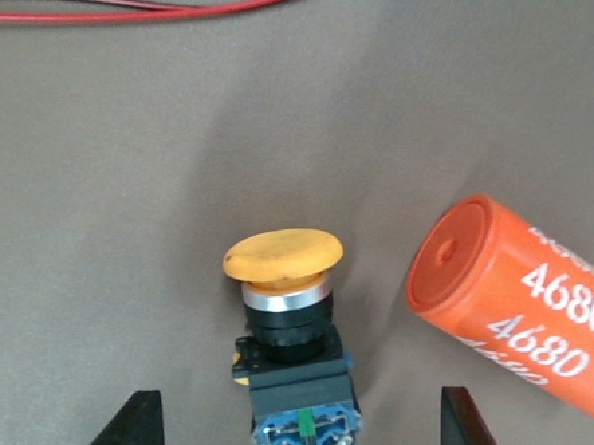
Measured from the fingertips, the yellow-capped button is 48 millimetres away.
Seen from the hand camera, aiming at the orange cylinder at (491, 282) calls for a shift up.
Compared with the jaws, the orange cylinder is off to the right.
